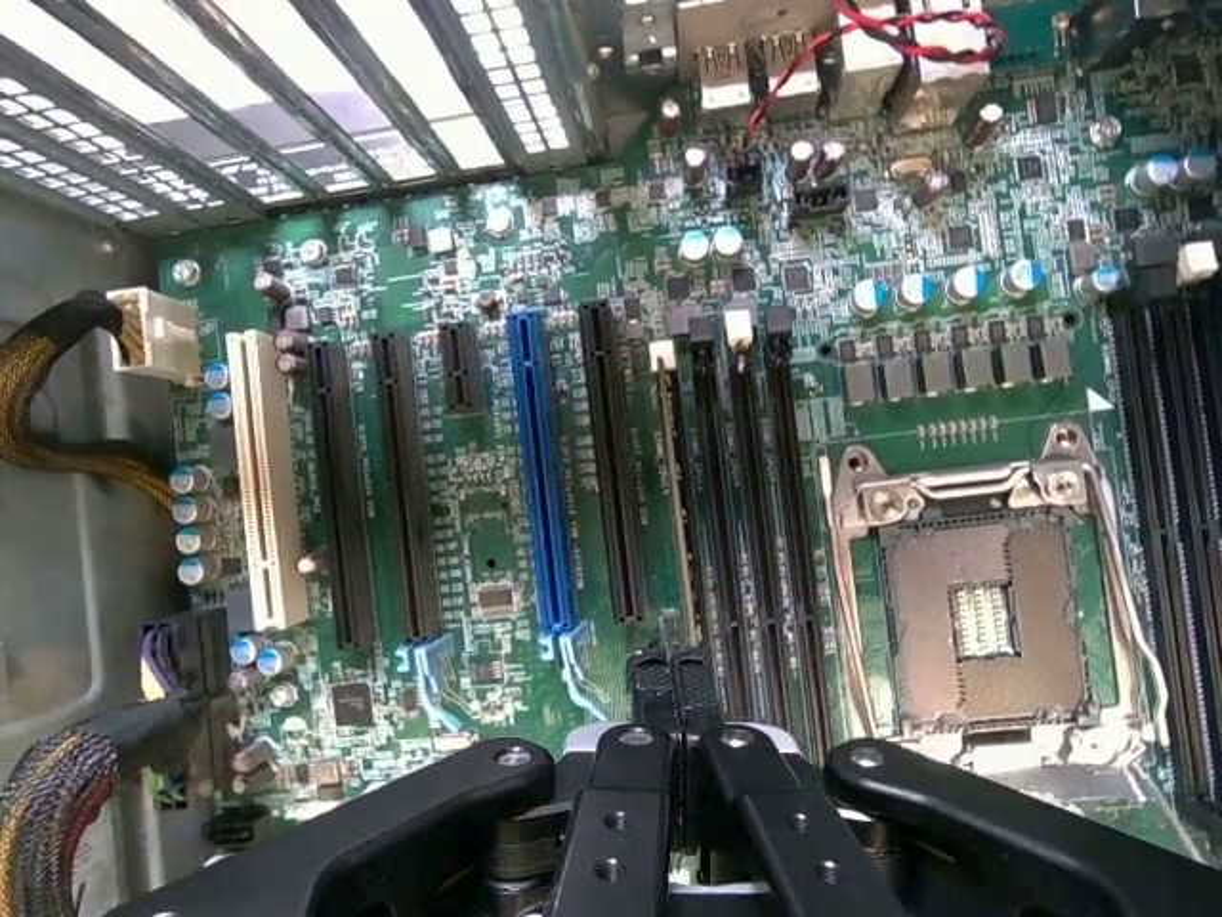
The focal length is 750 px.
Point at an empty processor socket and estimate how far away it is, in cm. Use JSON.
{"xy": [978, 614], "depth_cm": 20.5}
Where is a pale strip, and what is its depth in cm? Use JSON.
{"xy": [678, 499], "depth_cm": 21.2}
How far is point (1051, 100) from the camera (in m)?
0.21
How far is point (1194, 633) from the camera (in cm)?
19.9
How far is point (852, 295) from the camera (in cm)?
20.4
